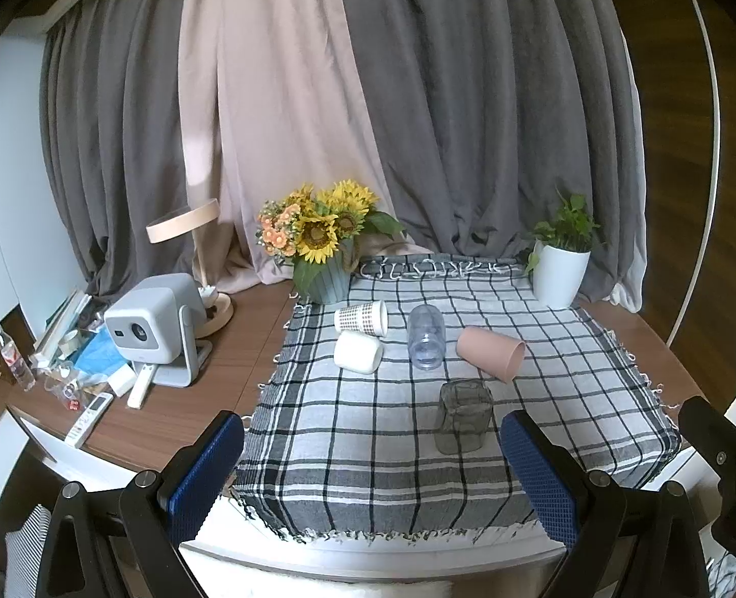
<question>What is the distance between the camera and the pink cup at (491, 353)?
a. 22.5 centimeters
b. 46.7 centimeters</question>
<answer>b. 46.7 centimeters</answer>
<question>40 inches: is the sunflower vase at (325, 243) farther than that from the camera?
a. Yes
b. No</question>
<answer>b. No</answer>
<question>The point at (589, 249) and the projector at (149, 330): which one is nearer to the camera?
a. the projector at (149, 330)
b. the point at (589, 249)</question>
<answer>a. the projector at (149, 330)</answer>
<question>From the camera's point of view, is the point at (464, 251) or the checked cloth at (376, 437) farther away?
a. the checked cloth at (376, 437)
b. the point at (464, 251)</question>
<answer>b. the point at (464, 251)</answer>
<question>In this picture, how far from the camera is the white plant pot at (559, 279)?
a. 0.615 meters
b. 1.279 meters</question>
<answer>a. 0.615 meters</answer>
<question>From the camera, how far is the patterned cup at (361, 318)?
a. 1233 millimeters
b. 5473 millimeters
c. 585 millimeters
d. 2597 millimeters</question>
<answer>c. 585 millimeters</answer>
